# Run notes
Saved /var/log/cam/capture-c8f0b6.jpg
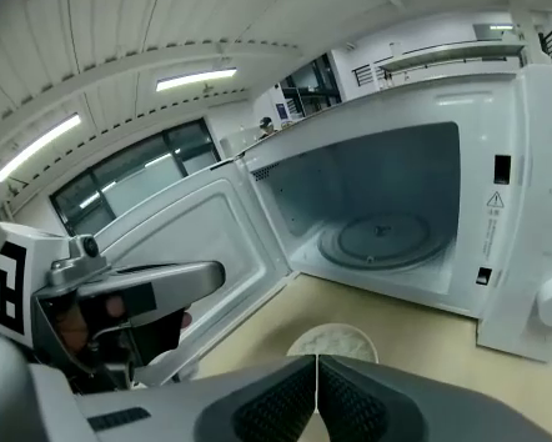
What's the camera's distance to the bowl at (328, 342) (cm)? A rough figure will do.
Around 17 cm.
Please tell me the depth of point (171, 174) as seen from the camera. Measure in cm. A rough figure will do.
Around 398 cm.
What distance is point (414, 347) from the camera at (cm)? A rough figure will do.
Around 15 cm.
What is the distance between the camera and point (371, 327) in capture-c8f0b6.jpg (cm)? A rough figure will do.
Around 20 cm.
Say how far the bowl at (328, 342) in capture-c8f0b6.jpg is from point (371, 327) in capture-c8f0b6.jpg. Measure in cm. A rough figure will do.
Around 8 cm.
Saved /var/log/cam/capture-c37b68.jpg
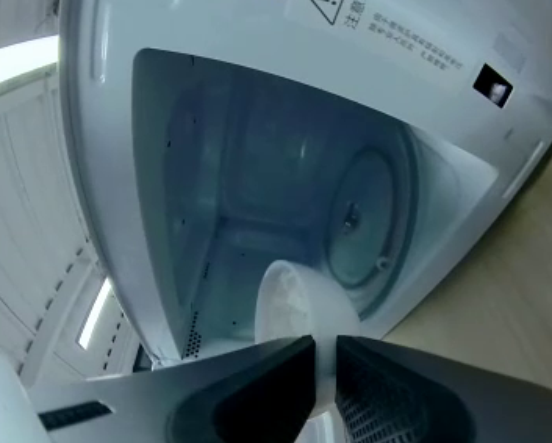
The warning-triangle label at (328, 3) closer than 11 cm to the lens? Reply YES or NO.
YES.
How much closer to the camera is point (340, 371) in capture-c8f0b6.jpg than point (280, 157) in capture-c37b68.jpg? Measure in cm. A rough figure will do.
30 cm.
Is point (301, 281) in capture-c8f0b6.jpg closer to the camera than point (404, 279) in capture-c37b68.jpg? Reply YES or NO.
NO.
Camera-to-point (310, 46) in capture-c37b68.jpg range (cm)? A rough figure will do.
Around 7 cm.
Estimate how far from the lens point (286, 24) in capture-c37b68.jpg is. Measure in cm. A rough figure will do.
Around 7 cm.
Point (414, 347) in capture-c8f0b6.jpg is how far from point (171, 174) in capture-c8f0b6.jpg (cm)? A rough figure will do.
Around 465 cm.
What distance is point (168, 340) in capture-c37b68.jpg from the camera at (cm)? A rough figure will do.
Around 21 cm.
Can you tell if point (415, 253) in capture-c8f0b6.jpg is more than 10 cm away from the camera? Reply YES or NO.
YES.
